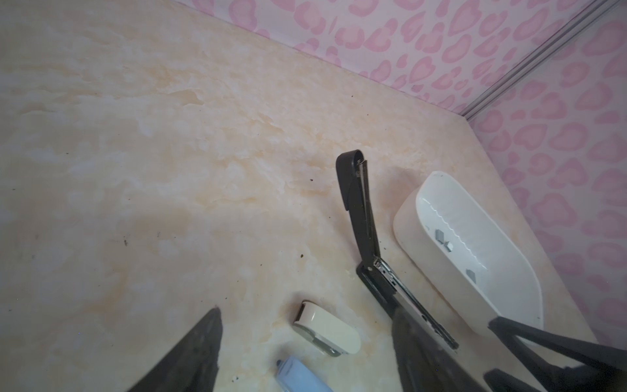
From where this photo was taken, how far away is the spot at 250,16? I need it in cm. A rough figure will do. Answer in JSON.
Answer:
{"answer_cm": 46}
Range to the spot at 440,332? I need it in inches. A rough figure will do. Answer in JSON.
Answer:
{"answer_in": 11}
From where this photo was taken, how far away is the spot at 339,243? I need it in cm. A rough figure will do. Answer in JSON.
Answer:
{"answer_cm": 31}
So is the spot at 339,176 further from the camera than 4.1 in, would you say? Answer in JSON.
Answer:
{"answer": true}
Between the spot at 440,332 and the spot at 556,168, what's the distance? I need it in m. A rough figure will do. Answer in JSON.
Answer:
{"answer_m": 0.66}
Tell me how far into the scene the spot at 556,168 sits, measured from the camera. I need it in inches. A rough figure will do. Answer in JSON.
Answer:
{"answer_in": 24}
